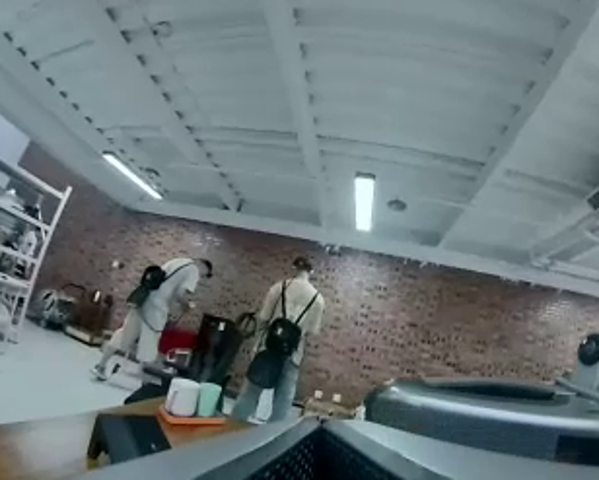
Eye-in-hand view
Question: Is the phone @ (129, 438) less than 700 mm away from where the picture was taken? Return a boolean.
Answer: True

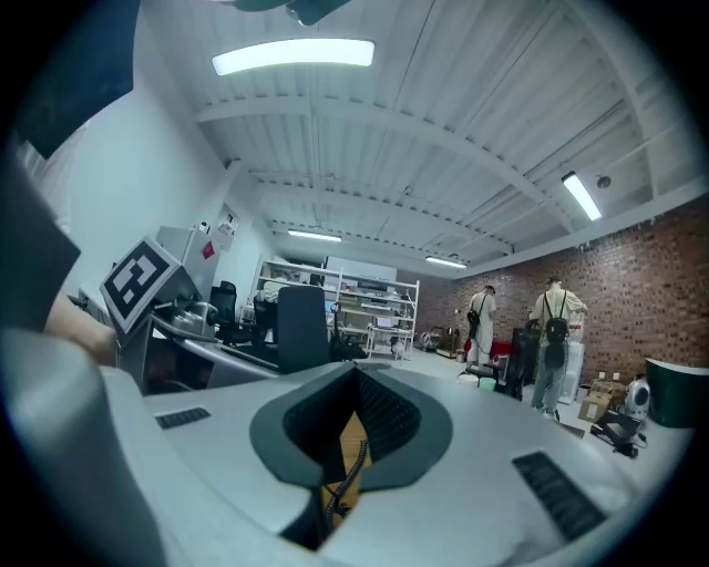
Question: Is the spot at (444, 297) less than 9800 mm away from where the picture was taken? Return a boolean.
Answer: True

